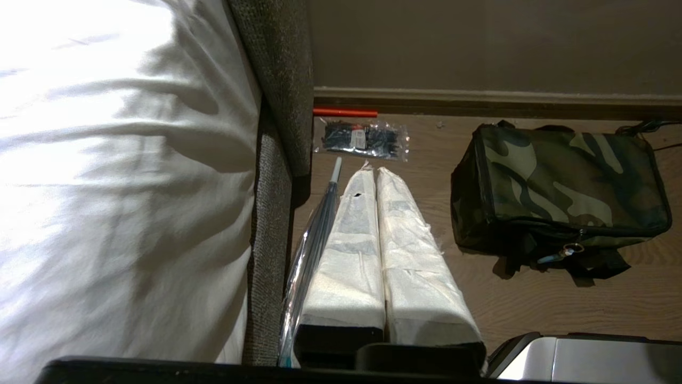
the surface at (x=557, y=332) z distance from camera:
67 centimeters.
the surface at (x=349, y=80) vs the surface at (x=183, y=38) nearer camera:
The surface at (x=183, y=38).
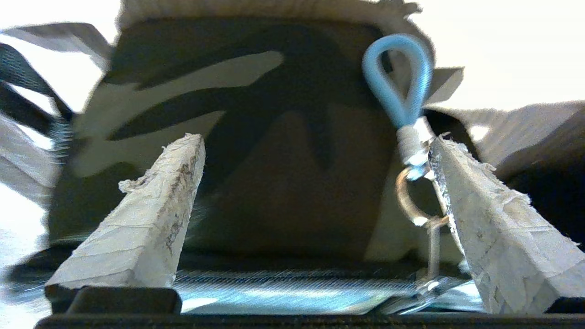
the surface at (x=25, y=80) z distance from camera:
25 centimeters.
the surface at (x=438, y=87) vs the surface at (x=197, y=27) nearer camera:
The surface at (x=197, y=27).
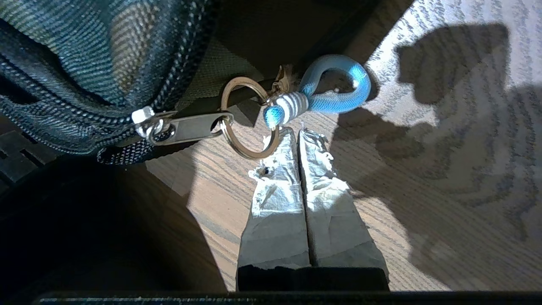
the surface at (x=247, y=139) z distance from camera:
26 centimeters.
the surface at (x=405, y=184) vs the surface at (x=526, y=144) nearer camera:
The surface at (x=526, y=144).
